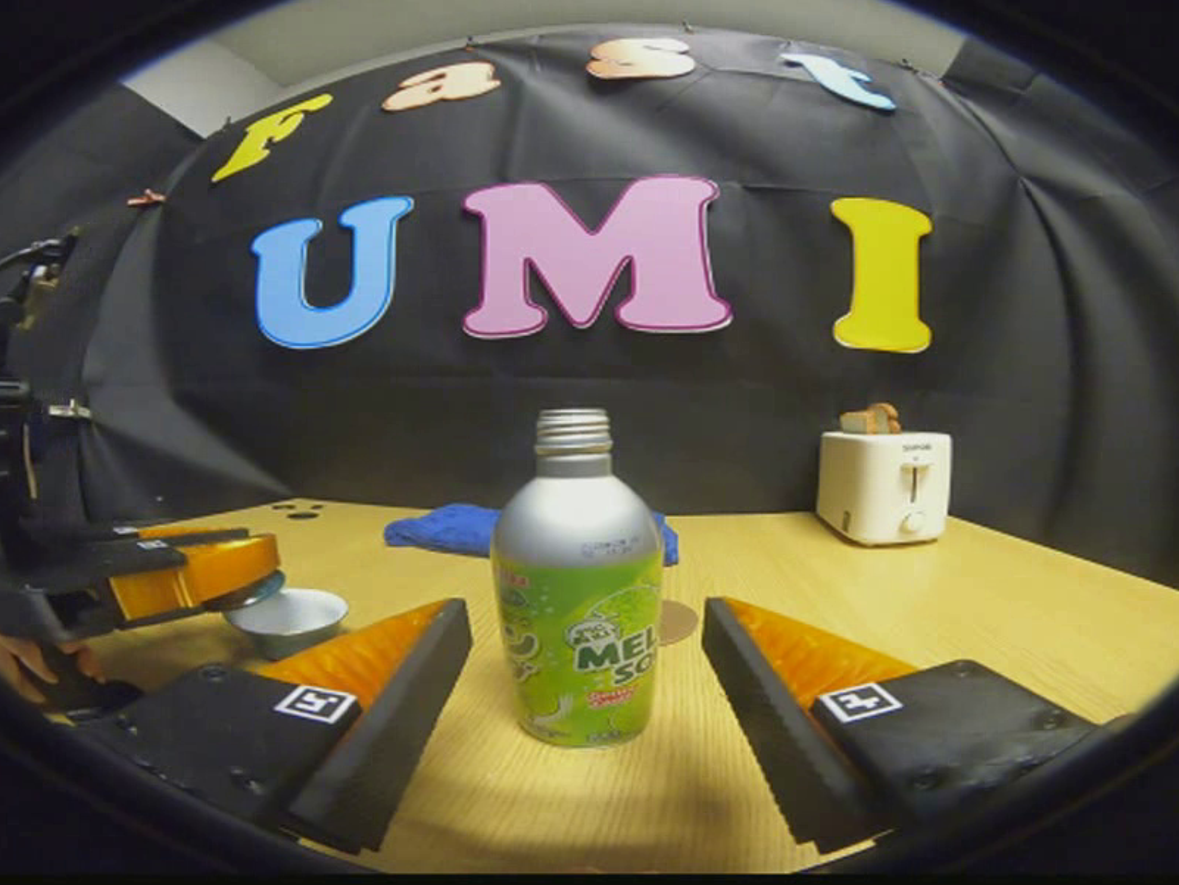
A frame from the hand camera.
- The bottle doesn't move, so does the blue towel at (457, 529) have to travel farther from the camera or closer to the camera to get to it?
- Closer
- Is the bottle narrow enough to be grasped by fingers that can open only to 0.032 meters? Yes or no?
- No
